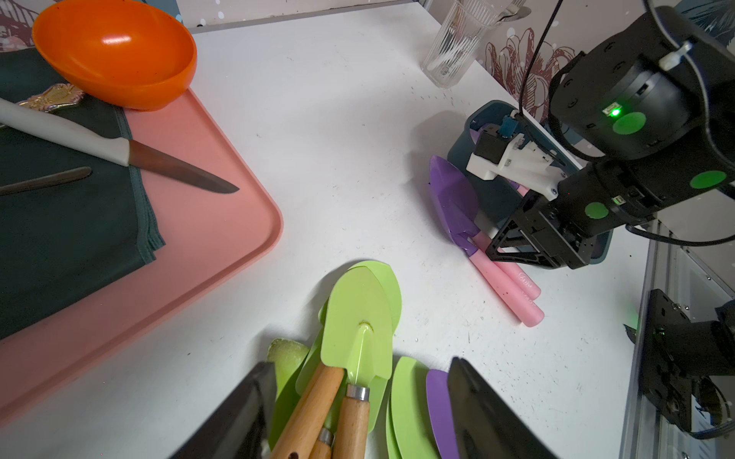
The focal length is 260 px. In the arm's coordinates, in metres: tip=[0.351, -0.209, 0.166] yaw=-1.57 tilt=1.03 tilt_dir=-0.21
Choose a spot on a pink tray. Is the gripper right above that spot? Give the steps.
Pink tray: pixel (218, 230)
Where the gripper would land: (309, 377)
Gap right in the picture ≈ -0.095 m
Gap up in the picture ≈ 0.114 m
Picture right, in the arm's axes = (cos(yaw), sin(yaw)) = (cos(-1.57), sin(-1.57)) = (0.001, -1.000)
Picture up, in the arm's axes = (-sin(yaw), cos(yaw)) = (1.000, 0.001)
Move = gap right * picture right + gap up * picture up = -0.095 * (0.001, -1.000) + 0.114 * (1.000, 0.001) = (0.114, 0.095) m
New position = tip + move = (0.351, -0.209) + (0.114, 0.095) = (0.465, -0.114) m
Length of the move = sqrt(0.114^2 + 0.095^2) = 0.148 m
Lined up (within 0.02 m)? 0.148 >= 0.02, so no
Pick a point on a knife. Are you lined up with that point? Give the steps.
Knife: pixel (123, 152)
Where the gripper would land: (309, 377)
Gap right in the picture ≈ -0.184 m
Gap up in the picture ≈ 0.166 m
Picture right, in the arm's axes = (cos(yaw), sin(yaw)) = (cos(-1.57), sin(-1.57)) = (0.001, -1.000)
Picture up, in the arm's axes = (-sin(yaw), cos(yaw)) = (1.000, 0.001)
Move = gap right * picture right + gap up * picture up = -0.184 * (0.001, -1.000) + 0.166 * (1.000, 0.001) = (0.166, 0.184) m
New position = tip + move = (0.351, -0.209) + (0.166, 0.184) = (0.517, -0.025) m
Length of the move = sqrt(0.166^2 + 0.184^2) = 0.248 m
Lined up (within 0.02 m)? 0.248 >= 0.02, so no
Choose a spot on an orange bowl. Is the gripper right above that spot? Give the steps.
Orange bowl: pixel (121, 50)
Where the gripper would land: (309, 377)
Gap right in the picture ≈ -0.217 m
Gap up in the picture ≈ 0.265 m
Picture right, in the arm's axes = (cos(yaw), sin(yaw)) = (cos(-1.57), sin(-1.57)) = (0.001, -1.000)
Picture up, in the arm's axes = (-sin(yaw), cos(yaw)) = (1.000, 0.001)
Move = gap right * picture right + gap up * picture up = -0.217 * (0.001, -1.000) + 0.265 * (1.000, 0.001) = (0.265, 0.217) m
New position = tip + move = (0.351, -0.209) + (0.265, 0.217) = (0.616, 0.008) m
Length of the move = sqrt(0.265^2 + 0.217^2) = 0.343 m
Lined up (within 0.02 m)? 0.343 >= 0.02, so no
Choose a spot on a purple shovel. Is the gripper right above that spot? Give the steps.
Purple shovel: pixel (453, 193)
Where the gripper would land: (309, 377)
Gap right in the picture ≈ 0.165 m
Gap up in the picture ≈ 0.198 m
Picture right, in the arm's axes = (cos(yaw), sin(yaw)) = (cos(-1.57), sin(-1.57)) = (0.001, -1.000)
Picture up, in the arm's axes = (-sin(yaw), cos(yaw)) = (1.000, 0.001)
Move = gap right * picture right + gap up * picture up = 0.165 * (0.001, -1.000) + 0.198 * (1.000, 0.001) = (0.198, -0.165) m
New position = tip + move = (0.351, -0.209) + (0.198, -0.165) = (0.549, -0.374) m
Length of the move = sqrt(0.198^2 + (-0.165)^2) = 0.258 m
Lined up (within 0.02 m)? 0.258 >= 0.02, so no
